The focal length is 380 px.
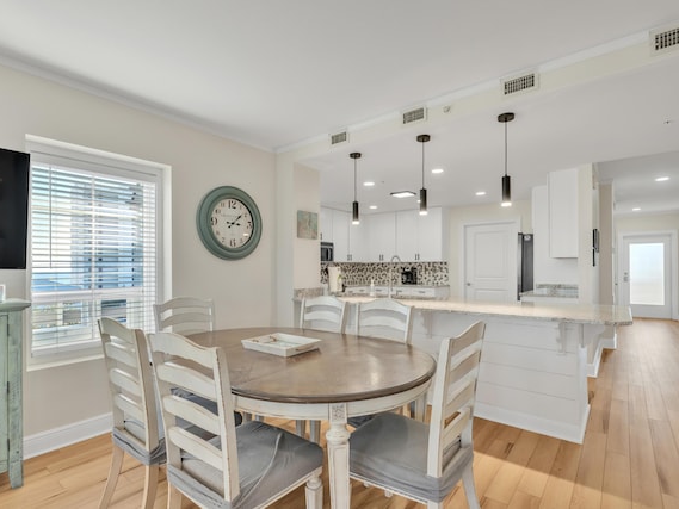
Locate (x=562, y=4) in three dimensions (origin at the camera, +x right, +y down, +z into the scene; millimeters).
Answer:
(1037, -1166, 1769)

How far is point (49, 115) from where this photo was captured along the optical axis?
8.05 ft

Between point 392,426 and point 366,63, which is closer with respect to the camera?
point 392,426

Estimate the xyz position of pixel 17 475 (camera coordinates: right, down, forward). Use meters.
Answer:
(-1.76, 1.21, 2.05)

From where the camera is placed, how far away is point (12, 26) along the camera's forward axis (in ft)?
6.45

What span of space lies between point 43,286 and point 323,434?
85.2 inches

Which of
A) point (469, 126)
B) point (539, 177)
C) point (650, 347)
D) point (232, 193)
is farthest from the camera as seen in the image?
point (650, 347)

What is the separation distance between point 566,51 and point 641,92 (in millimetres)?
568

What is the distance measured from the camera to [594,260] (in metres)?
4.25

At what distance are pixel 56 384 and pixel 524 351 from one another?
3.31 m

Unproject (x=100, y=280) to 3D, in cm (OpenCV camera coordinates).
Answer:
(-178, 20, 281)

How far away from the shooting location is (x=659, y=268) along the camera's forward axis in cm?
857

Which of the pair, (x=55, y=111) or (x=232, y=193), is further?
(x=232, y=193)

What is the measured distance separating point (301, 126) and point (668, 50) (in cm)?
246

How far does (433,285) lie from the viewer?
683 centimetres

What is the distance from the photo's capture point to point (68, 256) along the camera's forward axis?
2633 millimetres

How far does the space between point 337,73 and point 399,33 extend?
1.74ft

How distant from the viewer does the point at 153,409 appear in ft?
5.16

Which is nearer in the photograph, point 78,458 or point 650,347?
point 78,458

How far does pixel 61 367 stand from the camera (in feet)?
8.34

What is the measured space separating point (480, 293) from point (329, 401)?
5.80 metres

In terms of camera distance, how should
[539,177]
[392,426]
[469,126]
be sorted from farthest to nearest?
[539,177] → [469,126] → [392,426]

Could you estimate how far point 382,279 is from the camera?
7.57m
